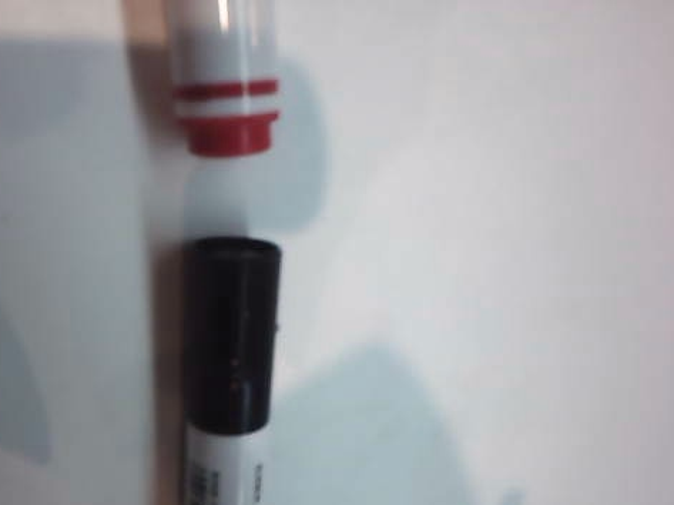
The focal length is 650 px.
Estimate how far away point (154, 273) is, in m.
0.117
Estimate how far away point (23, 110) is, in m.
0.101
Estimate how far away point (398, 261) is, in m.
0.131
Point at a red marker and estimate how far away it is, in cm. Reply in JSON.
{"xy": [221, 39], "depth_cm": 9.4}
